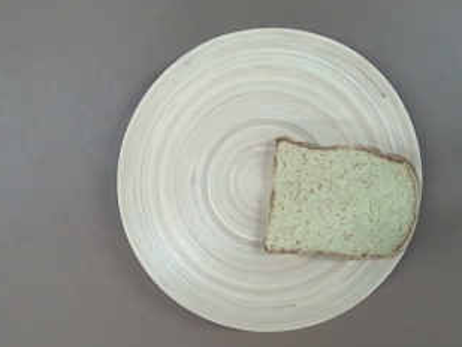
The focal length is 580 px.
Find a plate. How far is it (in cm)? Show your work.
Location: (196, 153)
Edges: (228, 326), (306, 31)
Span in the image = √((306 − 228)² + (326 − 31)²) = 305 px
Actual span ≈ 30.3 cm
Depth = focal length × actual span / span in the image = 580 × 30.3 / 305 = 57.6 cm
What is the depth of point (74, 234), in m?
0.628
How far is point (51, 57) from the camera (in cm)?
60.3
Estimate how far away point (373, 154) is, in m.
0.560
